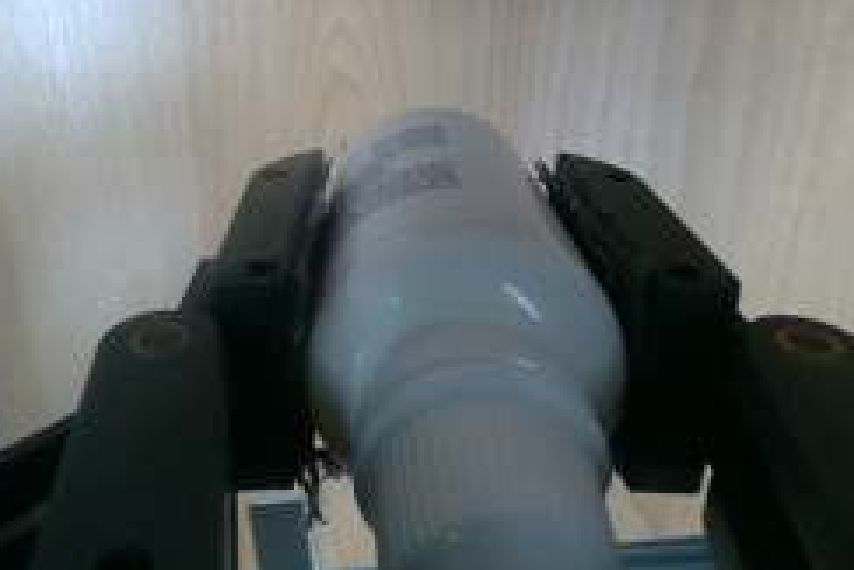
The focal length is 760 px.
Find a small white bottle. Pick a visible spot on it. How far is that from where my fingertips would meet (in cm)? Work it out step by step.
Where the fingertips would meet: at (422, 229), depth ≈ 11.2 cm
Small white bottle: at (463, 351), depth ≈ 6.5 cm
Ahead = object depth - fingertip depth = 6.5 - 11.2 = -4.7 cm
Right of the fingertips ≈ 0.0 cm
Down from the fingertips ≈ 0.8 cm
Distance = √(ahead² + right² + down²) = √((-4.7)² + 0.0² + 0.8²) = 4.8 cm
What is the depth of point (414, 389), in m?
0.064
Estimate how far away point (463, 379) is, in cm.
6.3
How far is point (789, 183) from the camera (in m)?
0.258
